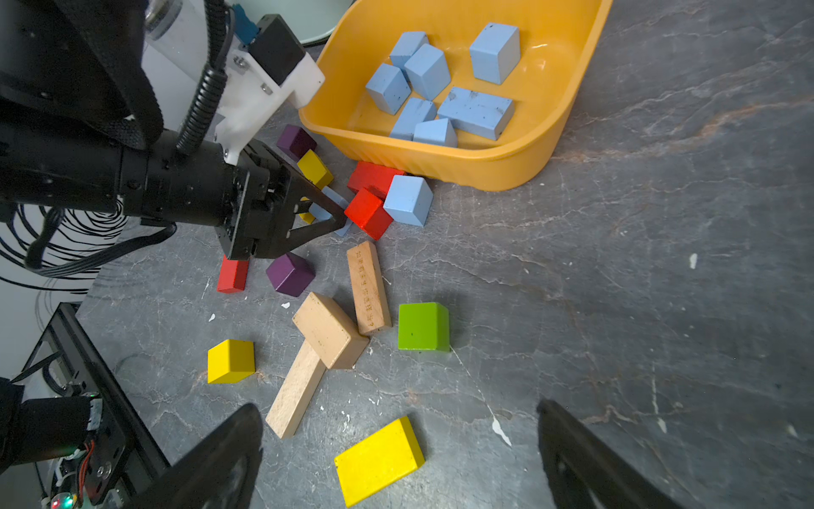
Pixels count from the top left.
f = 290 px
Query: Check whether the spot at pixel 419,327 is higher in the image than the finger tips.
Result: Yes.
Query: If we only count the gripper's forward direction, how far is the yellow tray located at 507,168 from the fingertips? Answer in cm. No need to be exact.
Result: 13 cm.
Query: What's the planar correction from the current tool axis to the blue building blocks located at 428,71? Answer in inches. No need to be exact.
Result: Right 1 in; up 4 in.
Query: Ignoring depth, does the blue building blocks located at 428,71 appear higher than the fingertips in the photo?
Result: Yes.
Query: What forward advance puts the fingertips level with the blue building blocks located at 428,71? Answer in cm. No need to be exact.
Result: 25 cm.
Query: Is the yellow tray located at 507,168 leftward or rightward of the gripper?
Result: Right.
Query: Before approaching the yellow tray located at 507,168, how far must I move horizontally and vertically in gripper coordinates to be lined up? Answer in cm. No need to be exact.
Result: Right 7 cm; up 5 cm.
